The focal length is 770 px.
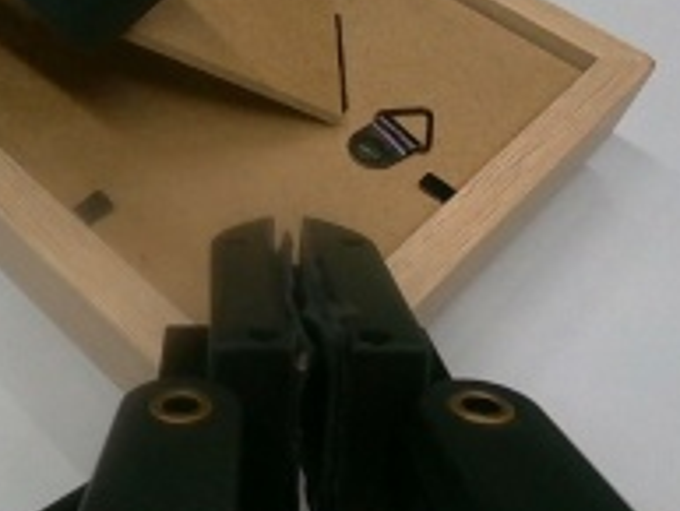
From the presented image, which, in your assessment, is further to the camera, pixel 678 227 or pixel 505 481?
pixel 678 227

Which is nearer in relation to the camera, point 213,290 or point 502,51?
point 213,290

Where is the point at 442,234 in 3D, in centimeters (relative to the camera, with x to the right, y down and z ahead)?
(1.6, -0.4, 13.1)

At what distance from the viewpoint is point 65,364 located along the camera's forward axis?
136mm

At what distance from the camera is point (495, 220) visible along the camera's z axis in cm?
13.5

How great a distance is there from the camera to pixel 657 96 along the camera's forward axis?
0.686 ft

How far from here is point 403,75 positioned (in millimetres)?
158

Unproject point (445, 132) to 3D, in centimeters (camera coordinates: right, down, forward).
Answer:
(1.9, -2.3, 15.0)

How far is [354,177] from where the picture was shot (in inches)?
5.48

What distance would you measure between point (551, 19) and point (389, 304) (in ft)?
0.366

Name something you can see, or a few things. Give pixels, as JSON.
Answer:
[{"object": "metal hanger", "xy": [382, 139]}]

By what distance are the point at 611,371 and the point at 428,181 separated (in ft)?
0.175

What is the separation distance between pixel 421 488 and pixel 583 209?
124 mm

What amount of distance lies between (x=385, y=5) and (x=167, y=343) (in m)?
0.110

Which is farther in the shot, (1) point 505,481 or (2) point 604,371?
(2) point 604,371

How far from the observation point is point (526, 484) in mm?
62

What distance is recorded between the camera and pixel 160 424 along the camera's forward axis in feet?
0.214

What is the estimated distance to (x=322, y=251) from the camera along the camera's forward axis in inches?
3.57
